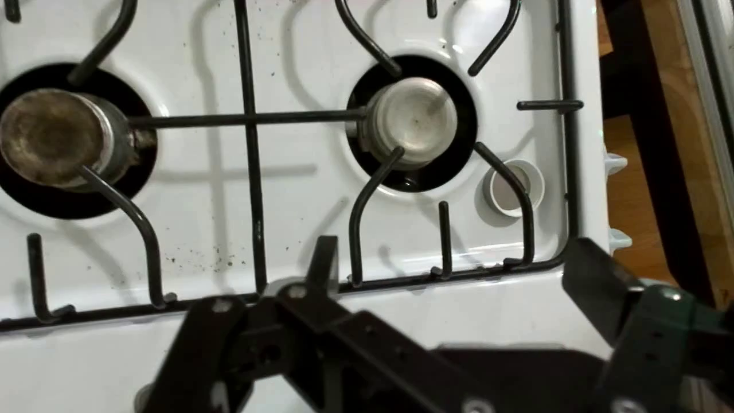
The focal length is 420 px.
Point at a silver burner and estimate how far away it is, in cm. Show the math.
Position in the image: (416, 121)
Edges: (381, 161), (438, 83)
Apparent size = sqrt((438 - 381)^2 + (161 - 83)^2) = 97 px
Actual size: about 6.9 cm
Depth = focal length * actual size / apparent size = 420 * 6.9 / 97 = 29.9 cm
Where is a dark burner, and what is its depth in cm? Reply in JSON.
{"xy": [51, 137], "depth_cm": 26.2}
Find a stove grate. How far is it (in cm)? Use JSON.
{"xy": [253, 172], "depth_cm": 29.9}
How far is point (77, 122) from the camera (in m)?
0.263
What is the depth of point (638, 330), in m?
0.093
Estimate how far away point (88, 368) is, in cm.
25.8
